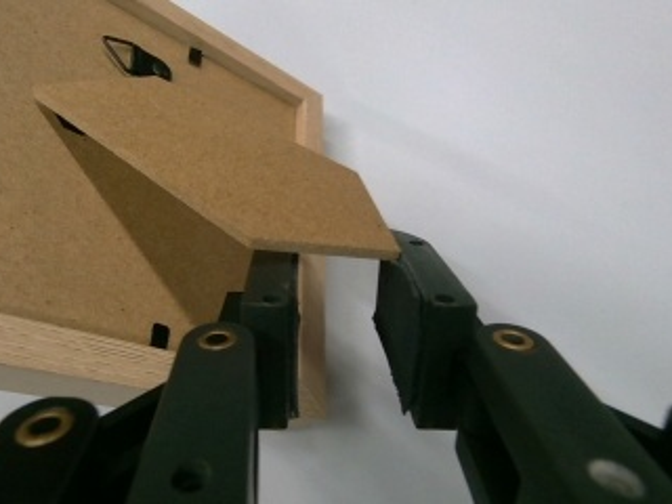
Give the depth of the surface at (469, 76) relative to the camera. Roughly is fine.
19 cm.
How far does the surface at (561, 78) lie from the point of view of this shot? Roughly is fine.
18 cm.
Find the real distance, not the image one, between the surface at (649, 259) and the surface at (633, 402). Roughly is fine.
4 cm.
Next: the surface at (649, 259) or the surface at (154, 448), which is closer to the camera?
The surface at (154, 448).
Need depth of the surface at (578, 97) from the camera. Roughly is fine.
18 cm.
